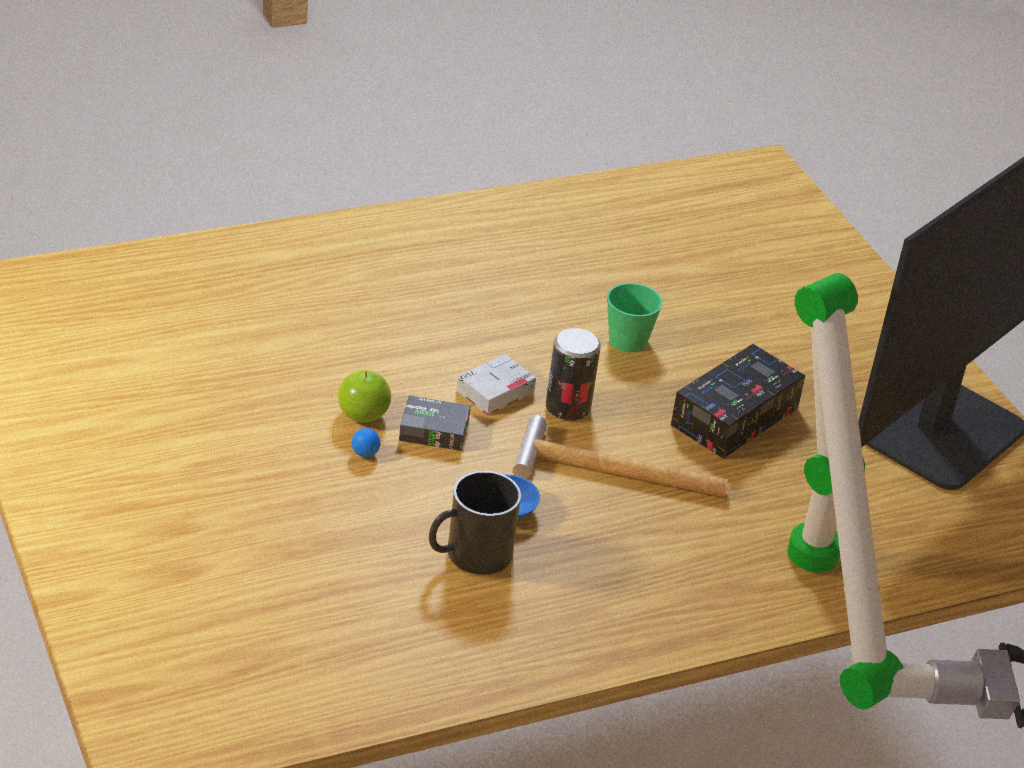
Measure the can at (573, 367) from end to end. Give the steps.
Physical size ~ 13.3 cm
Endpoints: (565, 420), (579, 329)
Apparent size = sqrt((579 - 565)**2 + (420 - 329)**2) = 92 px
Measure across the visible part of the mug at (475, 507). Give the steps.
Physical size ~ 13.0 cm
Endpoints: (467, 571), (480, 471)
Apparent size = sqrt((480 - 467)**2 + (571 - 471)**2) = 101 px
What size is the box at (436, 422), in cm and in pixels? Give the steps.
Physical size ~ 9.0 cm
Endpoints: (402, 417), (466, 428)
Apparent size = sqrt((466 - 402)**2 + (428 - 417)**2) = 65 px
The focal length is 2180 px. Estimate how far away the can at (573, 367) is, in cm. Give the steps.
Depth = focal length * physical size / apparent size = 2180 * 13.3 / 92 = 315.2 cm
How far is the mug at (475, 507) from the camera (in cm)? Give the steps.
Depth = focal length * physical size / apparent size = 2180 * 13.0 / 101 = 280.6 cm
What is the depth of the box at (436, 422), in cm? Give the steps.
Depth = focal length * physical size / apparent size = 2180 * 9.0 / 65 = 301.8 cm
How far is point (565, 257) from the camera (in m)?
3.426
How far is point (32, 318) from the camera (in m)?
3.174
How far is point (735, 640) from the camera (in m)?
2.792
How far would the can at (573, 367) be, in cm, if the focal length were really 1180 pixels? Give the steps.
Depth = focal length * physical size / apparent size = 1180 * 13.3 / 92 = 170.6 cm
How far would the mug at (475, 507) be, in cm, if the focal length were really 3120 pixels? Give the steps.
Depth = focal length * physical size / apparent size = 3120 * 13.0 / 101 = 401.6 cm
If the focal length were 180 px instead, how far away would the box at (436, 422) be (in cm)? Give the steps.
Depth = focal length * physical size / apparent size = 180 * 9.0 / 65 = 24.9 cm
